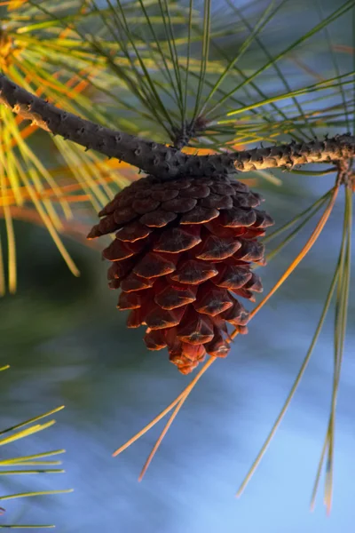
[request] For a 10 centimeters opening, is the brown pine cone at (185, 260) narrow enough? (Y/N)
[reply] Y.
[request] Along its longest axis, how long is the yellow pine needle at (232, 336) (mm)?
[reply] 143 millimeters.
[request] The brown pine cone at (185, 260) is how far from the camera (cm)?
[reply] Maybe 29.7 centimeters.
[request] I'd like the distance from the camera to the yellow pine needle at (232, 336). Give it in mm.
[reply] Maybe 343 millimeters.
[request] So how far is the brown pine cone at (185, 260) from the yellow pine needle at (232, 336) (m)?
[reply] Close to 0.058 meters.
